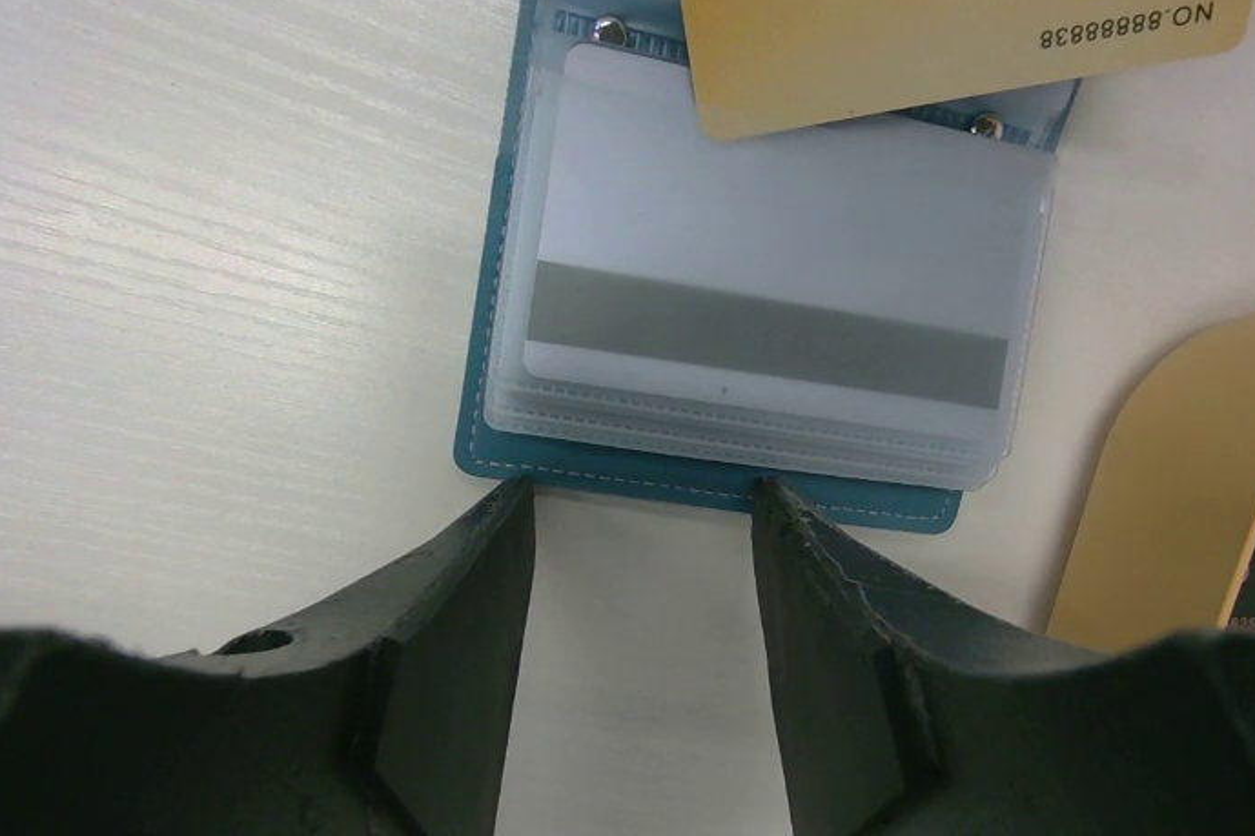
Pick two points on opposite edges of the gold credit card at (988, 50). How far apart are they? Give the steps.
Actual span ≈ 8.2 cm
Edges: (691, 50), (1226, 50)
Span in pixels = 1226 - 691 = 535 px
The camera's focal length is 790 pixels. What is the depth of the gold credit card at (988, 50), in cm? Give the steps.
Distance = focal length * actual span / span in pixels = 790 * 8.2 / 535 = 12.1 cm
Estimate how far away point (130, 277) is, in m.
0.13
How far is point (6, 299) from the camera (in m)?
0.13
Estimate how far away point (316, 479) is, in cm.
14.5
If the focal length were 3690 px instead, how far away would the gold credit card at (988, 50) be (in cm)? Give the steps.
Distance = focal length * actual span / span in pixels = 3690 * 8.2 / 535 = 56.6 cm
